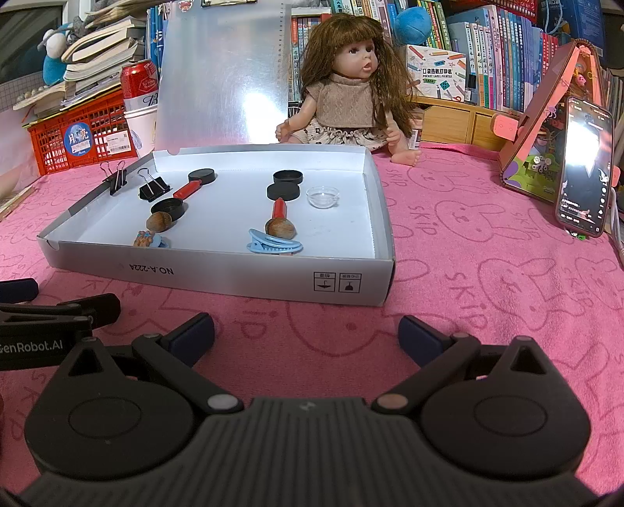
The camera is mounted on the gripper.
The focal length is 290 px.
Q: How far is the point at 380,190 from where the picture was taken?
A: around 24.0 cm
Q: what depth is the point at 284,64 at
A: around 41.3 cm
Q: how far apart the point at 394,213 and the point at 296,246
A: around 11.9 cm
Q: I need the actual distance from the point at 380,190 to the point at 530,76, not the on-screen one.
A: around 55.9 cm
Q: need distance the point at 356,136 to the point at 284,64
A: around 17.3 cm
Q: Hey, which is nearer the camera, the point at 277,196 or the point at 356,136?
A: the point at 277,196
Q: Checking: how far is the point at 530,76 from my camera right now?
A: around 40.7 cm
